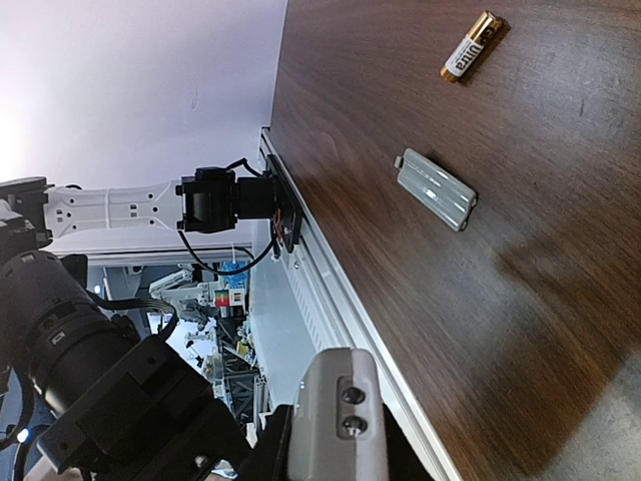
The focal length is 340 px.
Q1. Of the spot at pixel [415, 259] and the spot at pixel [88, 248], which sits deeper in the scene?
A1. The spot at pixel [88, 248]

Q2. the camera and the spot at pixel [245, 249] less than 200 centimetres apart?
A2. Yep

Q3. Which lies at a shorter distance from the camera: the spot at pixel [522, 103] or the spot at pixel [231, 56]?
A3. The spot at pixel [522, 103]

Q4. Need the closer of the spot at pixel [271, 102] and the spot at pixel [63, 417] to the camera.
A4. The spot at pixel [63, 417]

